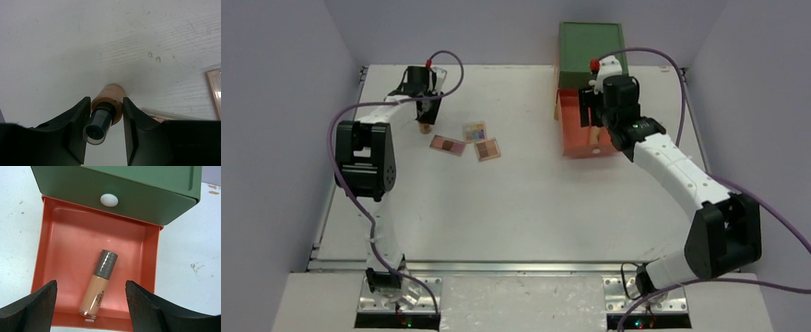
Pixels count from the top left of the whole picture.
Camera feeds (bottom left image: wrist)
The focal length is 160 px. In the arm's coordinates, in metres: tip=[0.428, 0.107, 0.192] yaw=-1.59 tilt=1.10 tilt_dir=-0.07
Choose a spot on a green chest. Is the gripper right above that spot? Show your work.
Green chest: pixel (123, 181)
Spot straight below the gripper: (83, 292)
Offset right in the image ≈ 0.033 m
Offset up in the image ≈ 0.105 m
Image right, in the arm's axes = (cos(yaw), sin(yaw)) = (cos(-1.59), sin(-1.59)) = (-0.019, -1.000)
Image up, in the arm's axes = (-sin(yaw), cos(yaw)) = (1.000, -0.019)
Move = offset right × image right + offset up × image up = 0.033 × (-0.019, -1.000) + 0.105 × (1.000, -0.019) = (0.104, -0.035) m
Target = tip + move = (0.428, 0.107) + (0.104, -0.035) = (0.532, 0.072) m
Distance to move = √(0.104² + (-0.035)²) = 0.110 m
Lined up (within 0.02 m)? 0.110 ≥ 0.02, so no
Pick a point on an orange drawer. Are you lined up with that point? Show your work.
Orange drawer: pixel (62, 241)
Spot straight below the gripper: (83, 292)
Offset right in the image ≈ -0.039 m
Offset up in the image ≈ 0.089 m
Image right, in the arm's axes = (cos(yaw), sin(yaw)) = (cos(-1.59), sin(-1.59)) = (-0.019, -1.000)
Image up, in the arm's axes = (-sin(yaw), cos(yaw)) = (1.000, -0.019)
Move = offset right × image right + offset up × image up = -0.039 × (-0.019, -1.000) + 0.089 × (1.000, -0.019) = (0.090, 0.037) m
Target = tip + move = (0.428, 0.107) + (0.090, 0.037) = (0.518, 0.144) m
Distance to move = √(0.090² + 0.037²) = 0.097 m
Lined up (within 0.02 m)? 0.097 ≥ 0.02, so no
